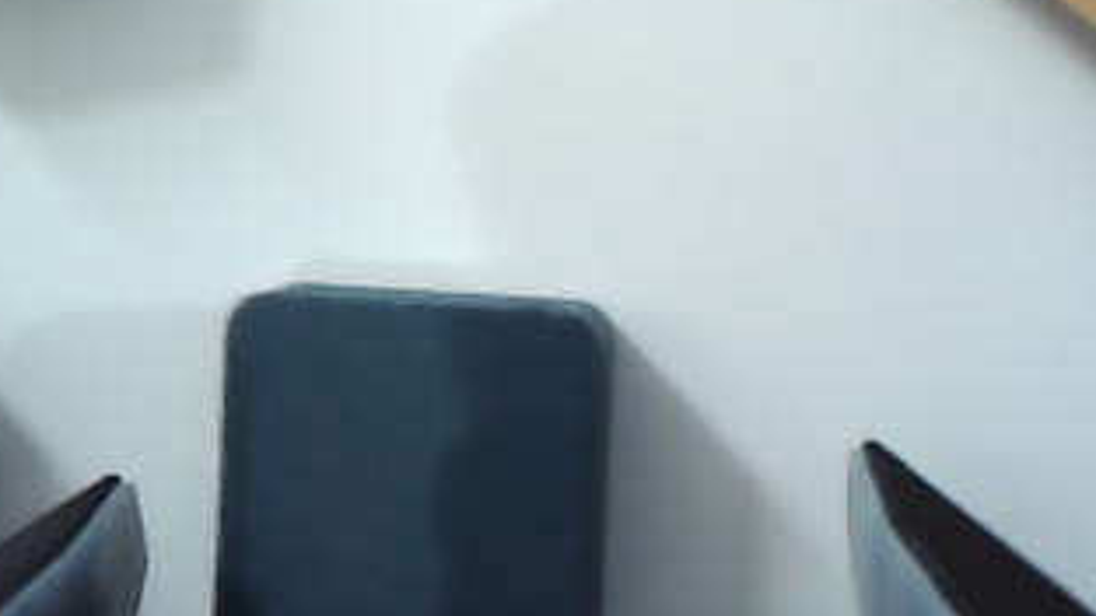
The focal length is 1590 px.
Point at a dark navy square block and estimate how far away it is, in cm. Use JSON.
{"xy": [411, 435], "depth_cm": 12.8}
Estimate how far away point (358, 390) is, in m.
0.13
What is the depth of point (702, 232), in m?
0.14
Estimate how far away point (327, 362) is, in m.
0.13
